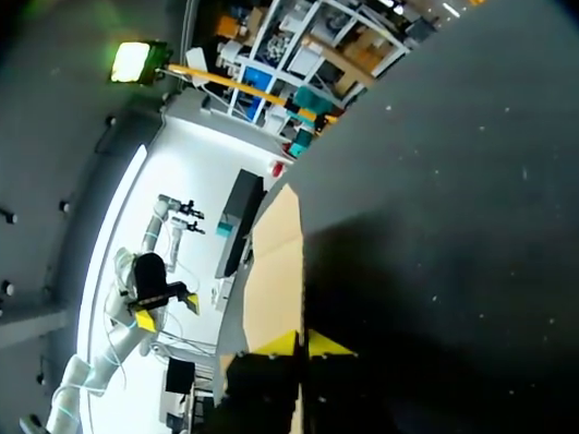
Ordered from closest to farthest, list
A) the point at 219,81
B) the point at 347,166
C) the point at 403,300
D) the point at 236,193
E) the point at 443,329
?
1. the point at 443,329
2. the point at 403,300
3. the point at 347,166
4. the point at 219,81
5. the point at 236,193

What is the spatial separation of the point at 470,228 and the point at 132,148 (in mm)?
3909

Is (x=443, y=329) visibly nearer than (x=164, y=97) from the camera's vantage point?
Yes

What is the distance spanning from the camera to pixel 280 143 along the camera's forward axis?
3.644 meters

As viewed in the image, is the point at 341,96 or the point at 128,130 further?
the point at 128,130

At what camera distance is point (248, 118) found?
3.333 m

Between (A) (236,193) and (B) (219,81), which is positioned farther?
(A) (236,193)

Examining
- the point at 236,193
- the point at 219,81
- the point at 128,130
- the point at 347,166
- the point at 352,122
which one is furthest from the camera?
the point at 128,130

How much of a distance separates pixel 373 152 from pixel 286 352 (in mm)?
213

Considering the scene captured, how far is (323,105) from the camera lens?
8.279ft

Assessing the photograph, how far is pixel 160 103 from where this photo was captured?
3032 mm

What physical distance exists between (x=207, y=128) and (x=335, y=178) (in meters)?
3.555

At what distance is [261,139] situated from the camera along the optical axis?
139.63 inches

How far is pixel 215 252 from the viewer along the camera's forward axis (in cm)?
307.7

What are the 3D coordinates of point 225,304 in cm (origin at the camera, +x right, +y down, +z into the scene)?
(-83.0, 109.7, 267.2)

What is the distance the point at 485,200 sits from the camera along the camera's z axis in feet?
0.290

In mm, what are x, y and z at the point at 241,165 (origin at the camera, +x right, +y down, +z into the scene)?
(-772, -844, 3579)

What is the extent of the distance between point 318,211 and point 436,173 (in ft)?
0.606

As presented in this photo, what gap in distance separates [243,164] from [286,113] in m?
1.097

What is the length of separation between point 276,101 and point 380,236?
107.4 cm

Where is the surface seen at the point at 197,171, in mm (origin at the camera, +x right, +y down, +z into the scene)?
(-1408, -722, 3290)

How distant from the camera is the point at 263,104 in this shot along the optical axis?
2.960 metres

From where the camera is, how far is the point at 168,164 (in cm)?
315.5
